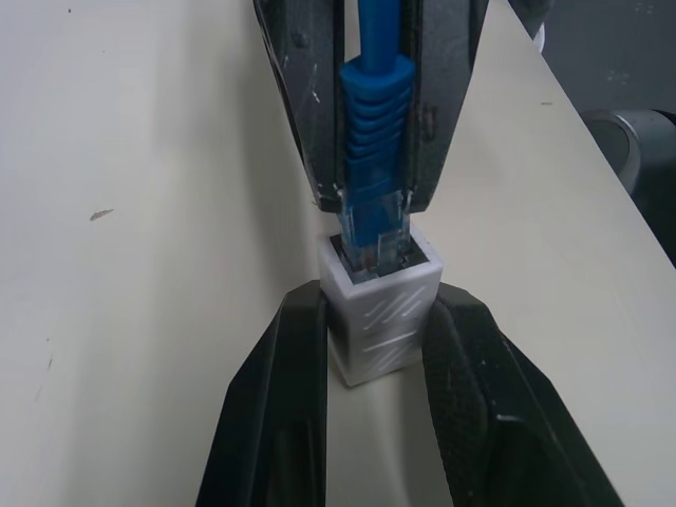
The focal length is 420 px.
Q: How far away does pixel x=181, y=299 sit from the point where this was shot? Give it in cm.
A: 11.5cm
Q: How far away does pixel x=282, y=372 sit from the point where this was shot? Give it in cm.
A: 6.6cm
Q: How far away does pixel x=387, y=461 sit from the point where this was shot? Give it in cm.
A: 9.1cm
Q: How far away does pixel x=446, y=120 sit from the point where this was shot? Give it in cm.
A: 6.0cm
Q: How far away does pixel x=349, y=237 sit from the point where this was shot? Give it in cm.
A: 7.1cm
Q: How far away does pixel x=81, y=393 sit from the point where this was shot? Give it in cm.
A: 10.2cm
